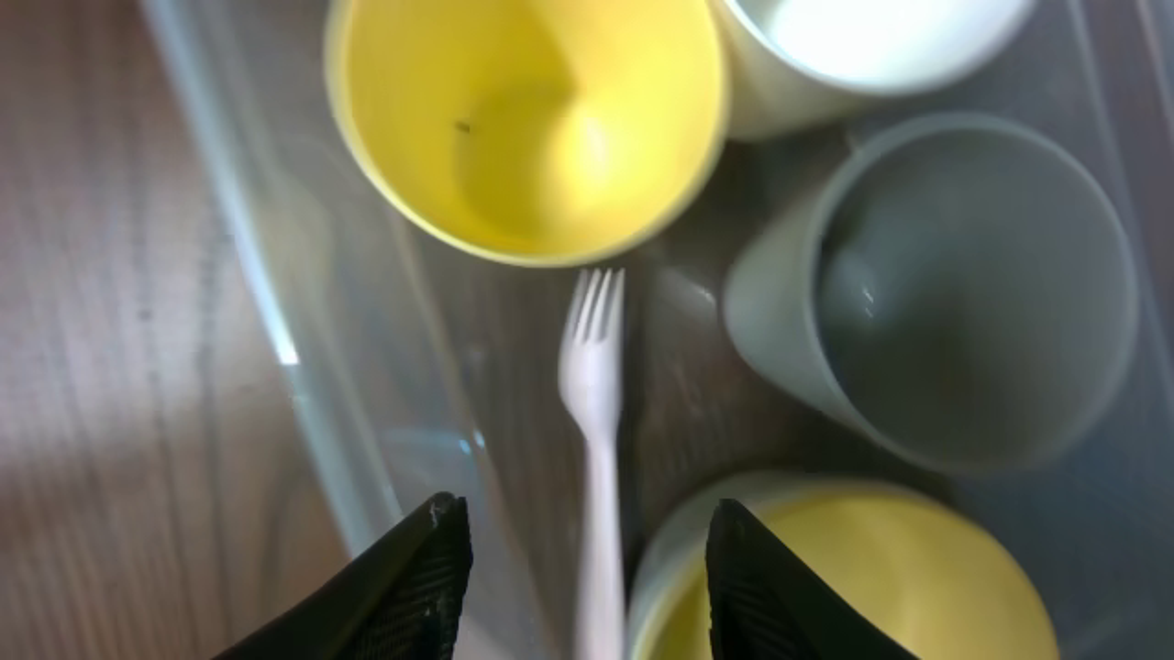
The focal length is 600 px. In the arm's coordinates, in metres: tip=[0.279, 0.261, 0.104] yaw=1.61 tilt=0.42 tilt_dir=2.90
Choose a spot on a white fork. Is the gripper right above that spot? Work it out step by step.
White fork: pixel (593, 336)
Going straight down, the gripper lands at: (543, 417)
Offset right in the picture ≈ 0.018 m
Offset up in the picture ≈ 0.028 m
Picture right, in the arm's axes = (cos(yaw), sin(yaw)) = (cos(1.61), sin(1.61)) = (-0.039, 0.999)
Picture up, in the arm's axes = (-sin(yaw), cos(yaw)) = (-0.999, -0.039)
Move = offset right × picture right + offset up × picture up = 0.018 × (-0.039, 0.999) + 0.028 × (-0.999, -0.039) = (-0.029, 0.017) m
New position = tip + move = (0.279, 0.261) + (-0.029, 0.017) = (0.250, 0.278) m
Length of the move = √((-0.029)² + 0.017²) = 0.034 m
Lined up (within 0.02 m)? 0.034 ≥ 0.02, so no
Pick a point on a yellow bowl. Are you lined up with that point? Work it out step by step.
Yellow bowl: pixel (532, 109)
Going straight down, the gripper lands at: (543, 417)
Offset right in the picture ≈ -0.004 m
Offset up in the picture ≈ 0.105 m
Picture right, in the arm's axes = (cos(yaw), sin(yaw)) = (cos(1.61), sin(1.61)) = (-0.039, 0.999)
Picture up, in the arm's axes = (-sin(yaw), cos(yaw)) = (-0.999, -0.039)
Move = offset right × picture right + offset up × picture up = -0.004 × (-0.039, 0.999) + 0.105 × (-0.999, -0.039) = (-0.105, -0.008) m
New position = tip + move = (0.279, 0.261) + (-0.105, -0.008) = (0.174, 0.253) m
Length of the move = √((-0.105)² + (-0.008)²) = 0.105 m
Lined up (within 0.02 m)? 0.105 ≥ 0.02, so no
